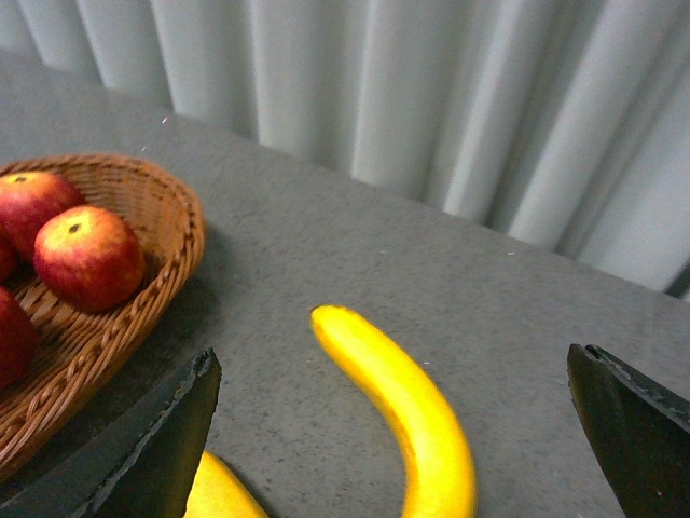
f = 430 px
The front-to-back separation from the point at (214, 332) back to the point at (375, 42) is 5.5 centimeters.
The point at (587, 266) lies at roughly 42.6 centimeters from the camera.
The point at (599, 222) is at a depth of 43.3 centimeters.
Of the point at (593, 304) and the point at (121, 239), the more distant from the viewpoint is the point at (593, 304).
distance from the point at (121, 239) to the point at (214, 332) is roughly 10.1 centimeters
